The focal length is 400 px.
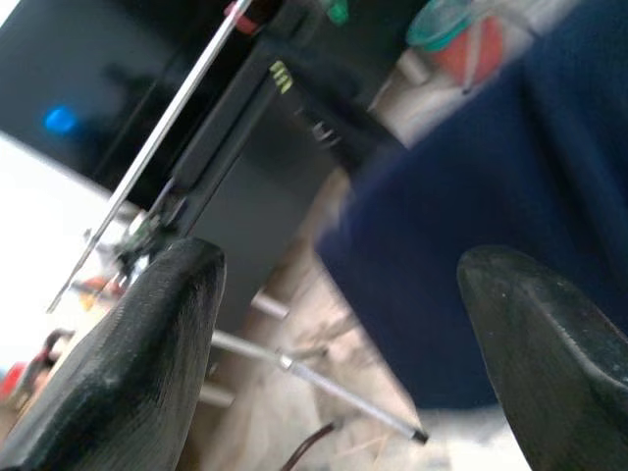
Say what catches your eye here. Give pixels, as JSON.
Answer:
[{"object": "blue cloth", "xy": [492, 177]}]

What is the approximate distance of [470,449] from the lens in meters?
0.849

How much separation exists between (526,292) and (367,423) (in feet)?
3.335

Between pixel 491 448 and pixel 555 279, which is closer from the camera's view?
pixel 555 279

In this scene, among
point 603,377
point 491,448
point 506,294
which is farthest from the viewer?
point 491,448

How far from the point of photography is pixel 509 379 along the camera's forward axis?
0.076 meters

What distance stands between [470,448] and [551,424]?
3.081 ft

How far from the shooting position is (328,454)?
1.002m

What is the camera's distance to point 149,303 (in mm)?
65

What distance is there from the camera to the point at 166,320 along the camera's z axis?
0.063m

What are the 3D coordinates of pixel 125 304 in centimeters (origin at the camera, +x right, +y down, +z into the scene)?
(-3.1, 1.1, 6.5)

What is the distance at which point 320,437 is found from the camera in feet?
3.207

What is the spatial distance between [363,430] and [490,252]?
1.010 m

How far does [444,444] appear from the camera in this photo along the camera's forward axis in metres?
0.881

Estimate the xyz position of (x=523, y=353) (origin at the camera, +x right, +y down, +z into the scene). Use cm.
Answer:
(3.8, 2.1, 7.1)

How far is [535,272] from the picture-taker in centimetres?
7.7

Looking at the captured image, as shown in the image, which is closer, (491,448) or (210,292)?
(210,292)

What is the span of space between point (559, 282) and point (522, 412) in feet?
0.083
